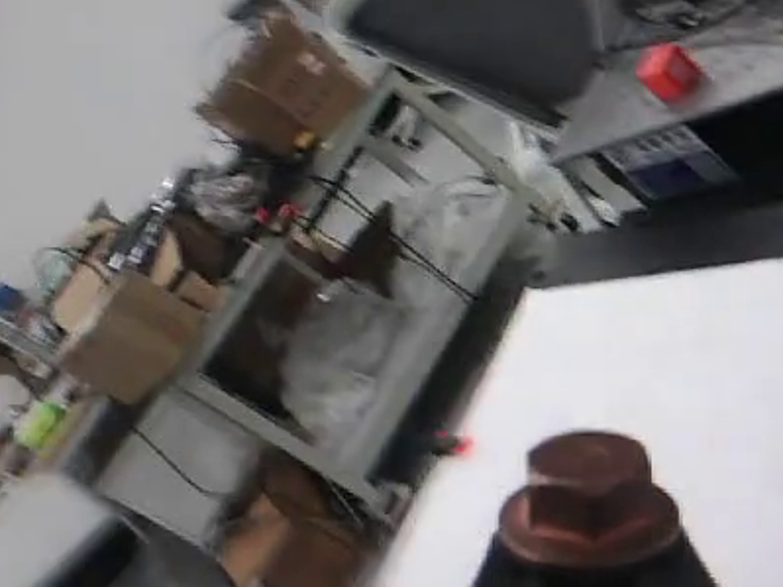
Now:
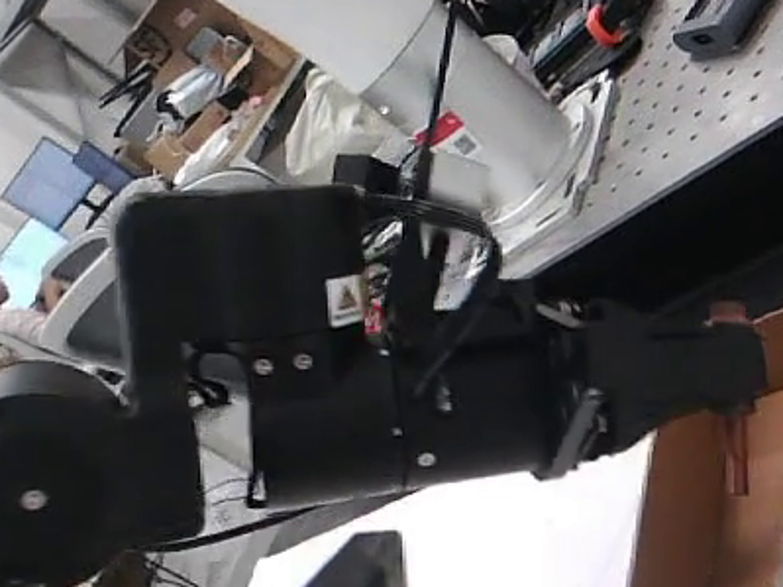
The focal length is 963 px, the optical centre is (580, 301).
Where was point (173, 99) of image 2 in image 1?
out of view
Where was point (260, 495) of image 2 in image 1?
moved
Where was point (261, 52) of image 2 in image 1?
out of view
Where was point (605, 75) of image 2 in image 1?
out of view
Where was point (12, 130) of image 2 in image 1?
out of view
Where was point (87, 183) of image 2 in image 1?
out of view
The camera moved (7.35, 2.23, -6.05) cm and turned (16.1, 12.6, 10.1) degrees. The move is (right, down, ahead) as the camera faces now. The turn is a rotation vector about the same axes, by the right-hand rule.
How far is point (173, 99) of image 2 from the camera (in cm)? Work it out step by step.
In image 1: out of view, so can't triangulate
Depth ≈ 350.3 cm
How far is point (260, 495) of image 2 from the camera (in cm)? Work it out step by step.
In image 1: it moved, so can't triangulate
Depth ≈ 33.0 cm
